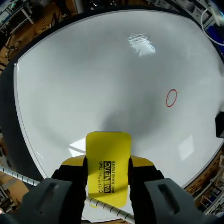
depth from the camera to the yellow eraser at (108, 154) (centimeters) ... 9
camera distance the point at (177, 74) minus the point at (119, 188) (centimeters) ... 9
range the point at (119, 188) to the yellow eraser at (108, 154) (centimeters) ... 5
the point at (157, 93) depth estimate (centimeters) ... 18
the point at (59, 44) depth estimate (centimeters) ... 18
